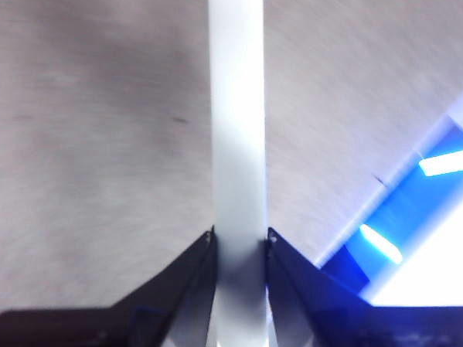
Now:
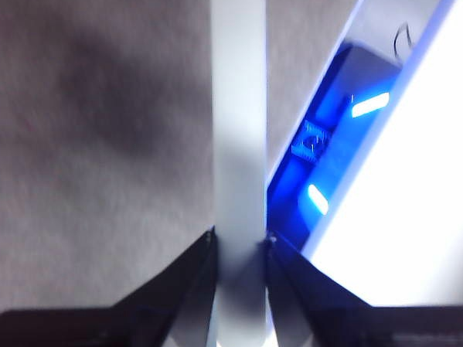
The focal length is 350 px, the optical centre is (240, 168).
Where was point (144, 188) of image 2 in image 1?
[294, 153]
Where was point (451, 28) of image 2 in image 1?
out of view
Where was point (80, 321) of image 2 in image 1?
on the gripper
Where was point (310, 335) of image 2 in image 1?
on the gripper
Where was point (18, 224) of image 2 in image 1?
[186, 157]
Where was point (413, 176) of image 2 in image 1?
out of view
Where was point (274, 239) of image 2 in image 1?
on the gripper
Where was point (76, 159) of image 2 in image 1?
hidden
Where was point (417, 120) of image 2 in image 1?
out of view
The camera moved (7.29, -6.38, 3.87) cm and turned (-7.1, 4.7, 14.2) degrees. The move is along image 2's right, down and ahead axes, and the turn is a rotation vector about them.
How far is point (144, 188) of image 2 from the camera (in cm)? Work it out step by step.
Match in image 1: (294, 153)
Lens distortion: small
Without the rotation = (294, 153) rotated by (7.1, -4.7, -14.2) degrees = (255, 100)
Disparity in x = 255 − 144 = 111 px
Pixels from centre = 255 − 240 = 15 px
Depth = (focal length × move right − pixels from centre × move ahead) / disparity = (350 × 7.29 − 15 × 3.87) / 111 = (2551.5 − 58.05) / 111 = 2493.45 / 111 = 22.5 cm
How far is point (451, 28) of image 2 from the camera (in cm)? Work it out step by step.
Match in image 1: out of view, so can't triangulate
Depth by eye ≈ 22.6 cm
